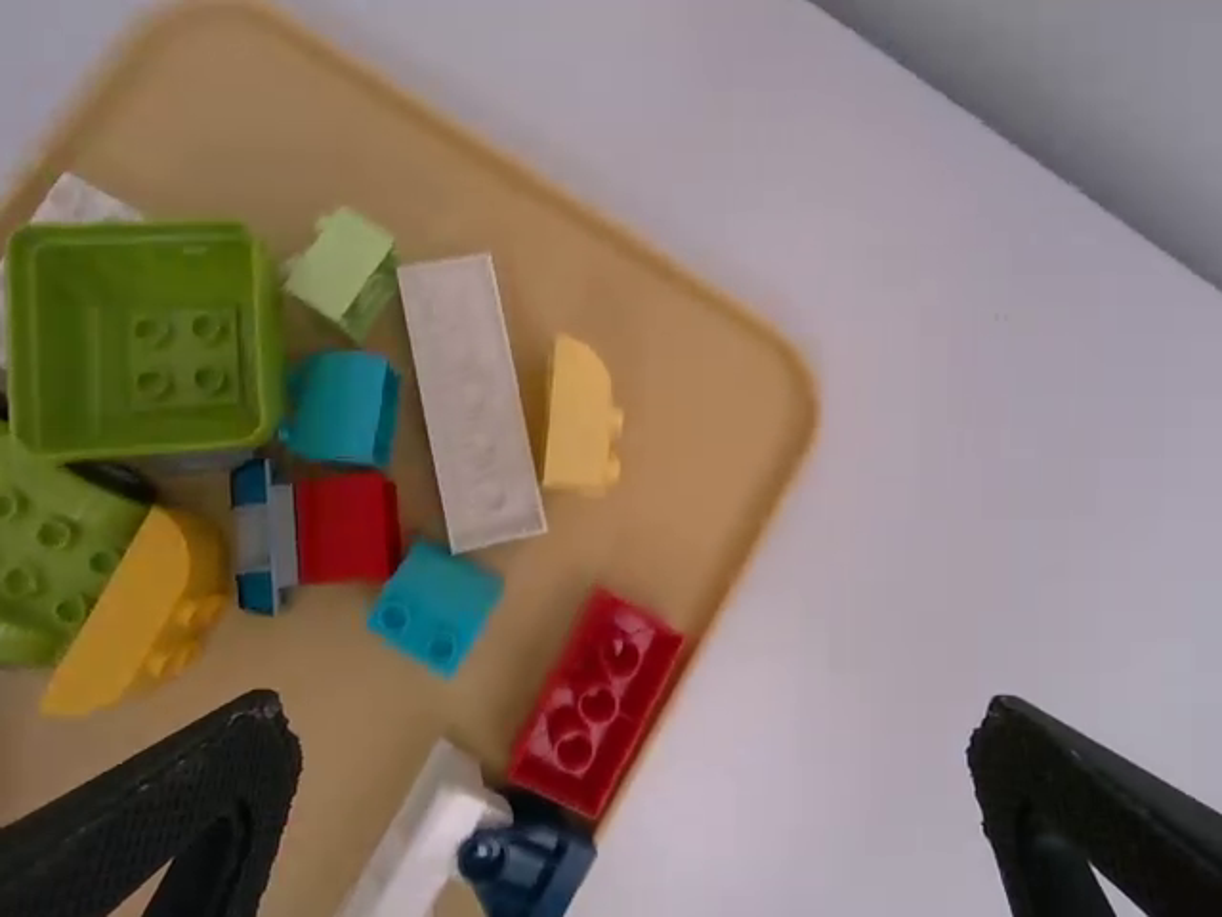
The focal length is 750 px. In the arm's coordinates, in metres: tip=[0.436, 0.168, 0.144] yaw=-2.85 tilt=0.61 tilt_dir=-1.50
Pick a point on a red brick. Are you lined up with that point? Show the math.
Red brick: pixel (602, 705)
Going straight down, the gripper lands at: (557, 631)
Error right in the picture ≈ 0.013 m
Error up in the picture ≈ -0.022 m
Picture right, in the arm's axes = (cos(yaw), sin(yaw)) = (cos(-2.85), sin(-2.85)) = (-0.958, -0.287)
Picture up, in the arm's axes = (-sin(yaw), cos(yaw)) = (0.287, -0.958)
Move = error right · picture right + error up · picture up = 0.013 · (-0.958, -0.287) + (-0.022) · (0.287, -0.958) = (-0.019, 0.017) m
Target = tip + move = (0.436, 0.168) + (-0.019, 0.017) = (0.417, 0.185) m
Length of the move = √((-0.019)² + 0.017²) = 0.025 m
Lined up (within 0.02 m)? 0.025 ≥ 0.02, so no
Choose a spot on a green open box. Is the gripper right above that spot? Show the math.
Green open box: pixel (184, 383)
Going straight down, the gripper lands at: (557, 631)
Error right in the picture ≈ -0.116 m
Error up in the picture ≈ 0.079 m
Picture right, in the arm's axes = (cos(yaw), sin(yaw)) = (cos(-2.85), sin(-2.85)) = (-0.958, -0.287)
Picture up, in the arm's axes = (-sin(yaw), cos(yaw)) = (0.287, -0.958)
Move = error right · picture right + error up · picture up = -0.116 · (-0.958, -0.287) + 0.079 · (0.287, -0.958) = (0.134, -0.042) m
Target = tip + move = (0.436, 0.168) + (0.134, -0.042) = (0.570, 0.126) m
Length of the move = √(0.134² + (-0.042)²) = 0.140 m
Lined up (within 0.02 m)? 0.140 ≥ 0.02, so no
